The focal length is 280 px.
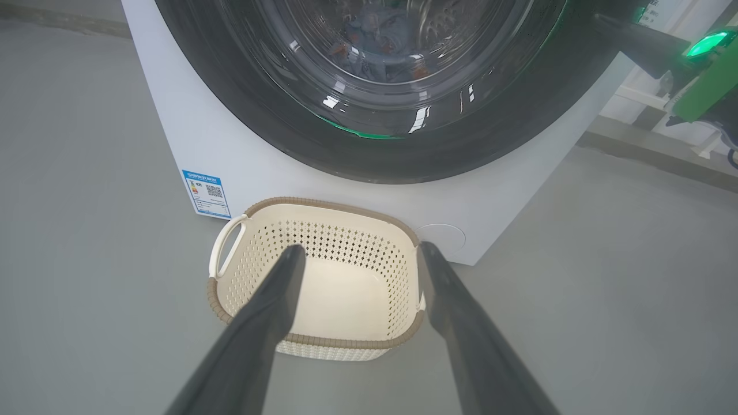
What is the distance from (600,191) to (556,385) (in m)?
0.726

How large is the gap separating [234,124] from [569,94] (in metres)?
0.407

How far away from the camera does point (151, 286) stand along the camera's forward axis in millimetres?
474

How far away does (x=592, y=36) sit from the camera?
9.73 inches

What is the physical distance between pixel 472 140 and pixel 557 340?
17.66 inches

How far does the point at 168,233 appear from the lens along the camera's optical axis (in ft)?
1.795

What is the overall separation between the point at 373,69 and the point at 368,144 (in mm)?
153

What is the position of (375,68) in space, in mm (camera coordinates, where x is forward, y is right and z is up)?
(440, 12, 205)

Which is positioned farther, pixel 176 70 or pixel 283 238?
pixel 283 238

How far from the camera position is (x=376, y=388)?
16.66 inches

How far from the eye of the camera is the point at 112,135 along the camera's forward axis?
0.707m

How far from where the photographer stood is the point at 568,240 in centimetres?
71.7

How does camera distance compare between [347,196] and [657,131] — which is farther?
[657,131]

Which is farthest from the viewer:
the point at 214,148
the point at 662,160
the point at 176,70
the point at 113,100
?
the point at 662,160

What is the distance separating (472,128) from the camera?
12.99 inches

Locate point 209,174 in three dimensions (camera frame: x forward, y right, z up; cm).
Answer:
(47.8, -26.8, 4.3)

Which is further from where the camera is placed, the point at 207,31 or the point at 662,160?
the point at 662,160

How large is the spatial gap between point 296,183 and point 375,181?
0.477ft

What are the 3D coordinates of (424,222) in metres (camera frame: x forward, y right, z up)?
(0.507, 0.102, -0.041)

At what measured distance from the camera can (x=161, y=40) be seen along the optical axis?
12.68 inches

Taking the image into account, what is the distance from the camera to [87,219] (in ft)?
1.762

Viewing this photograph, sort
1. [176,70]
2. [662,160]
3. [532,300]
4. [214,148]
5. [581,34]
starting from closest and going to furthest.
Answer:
[581,34] → [176,70] → [214,148] → [532,300] → [662,160]

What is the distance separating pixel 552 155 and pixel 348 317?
40.4 centimetres
